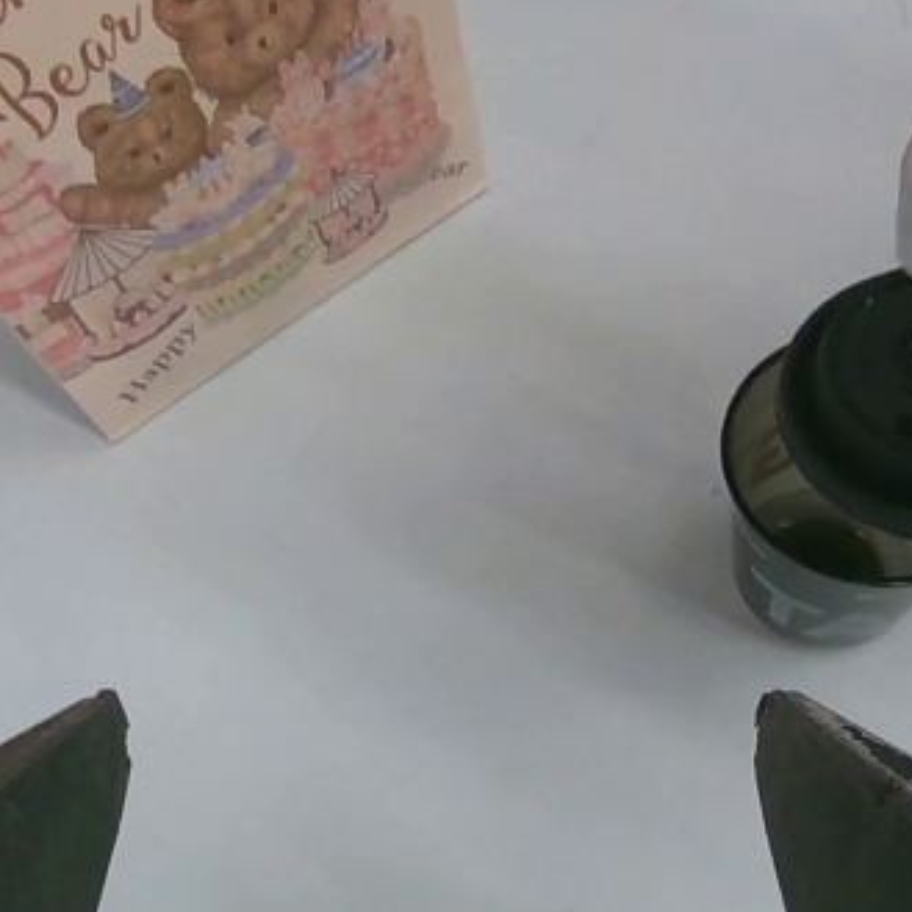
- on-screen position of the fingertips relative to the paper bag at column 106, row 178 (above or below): below
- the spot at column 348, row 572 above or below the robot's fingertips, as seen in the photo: above
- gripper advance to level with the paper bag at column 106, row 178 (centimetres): 26.9
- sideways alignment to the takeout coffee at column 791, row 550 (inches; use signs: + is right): +3.9
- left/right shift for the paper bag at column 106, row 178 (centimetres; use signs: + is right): -11.6
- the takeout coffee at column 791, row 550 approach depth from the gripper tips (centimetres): 12.4
